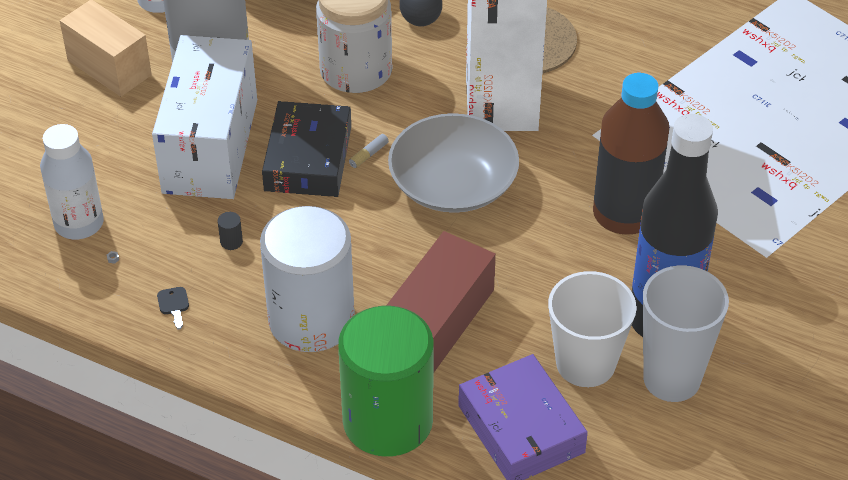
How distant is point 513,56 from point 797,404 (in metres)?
0.402

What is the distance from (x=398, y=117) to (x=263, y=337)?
288 millimetres

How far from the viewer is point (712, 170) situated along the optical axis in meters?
1.673

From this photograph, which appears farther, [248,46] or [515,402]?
[248,46]

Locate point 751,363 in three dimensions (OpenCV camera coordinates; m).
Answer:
(0.276, 0.104, 1.527)

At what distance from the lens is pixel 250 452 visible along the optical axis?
2.542 m

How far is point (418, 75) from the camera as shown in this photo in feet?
5.765

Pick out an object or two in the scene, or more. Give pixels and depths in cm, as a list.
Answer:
- cup [592,316]: 152.0 cm
- key [173,303]: 156.5 cm

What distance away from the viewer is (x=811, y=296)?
1.575 meters

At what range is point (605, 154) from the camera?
1.565 m

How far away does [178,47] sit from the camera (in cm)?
166.8

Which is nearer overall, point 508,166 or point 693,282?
point 693,282

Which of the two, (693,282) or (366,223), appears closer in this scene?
(693,282)

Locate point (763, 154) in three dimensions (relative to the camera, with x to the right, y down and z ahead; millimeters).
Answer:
(316, -80, 1687)

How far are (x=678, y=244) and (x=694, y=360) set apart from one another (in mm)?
94

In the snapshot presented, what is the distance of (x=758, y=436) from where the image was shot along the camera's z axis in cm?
147.8

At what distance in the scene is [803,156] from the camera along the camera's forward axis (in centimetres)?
168.5

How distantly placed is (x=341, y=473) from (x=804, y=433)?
1.135m
